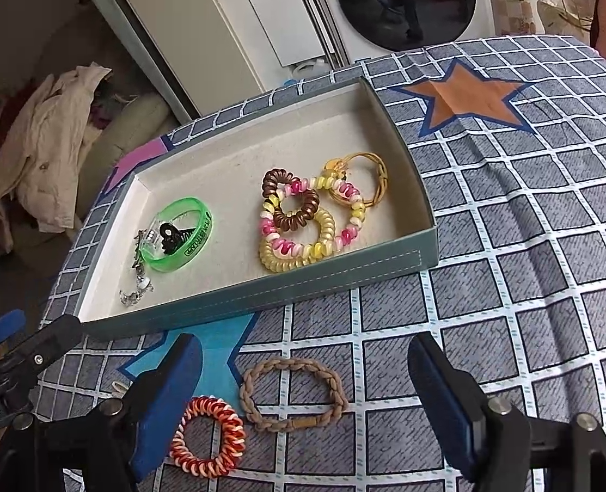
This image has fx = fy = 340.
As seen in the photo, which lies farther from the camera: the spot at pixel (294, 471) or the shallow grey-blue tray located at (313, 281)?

the shallow grey-blue tray located at (313, 281)

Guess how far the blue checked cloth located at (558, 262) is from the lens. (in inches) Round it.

6 in

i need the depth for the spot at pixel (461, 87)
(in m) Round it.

0.29 m

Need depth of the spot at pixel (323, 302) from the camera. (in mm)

204 mm

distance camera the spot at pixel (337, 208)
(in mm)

243 mm

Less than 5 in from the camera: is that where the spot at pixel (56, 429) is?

yep

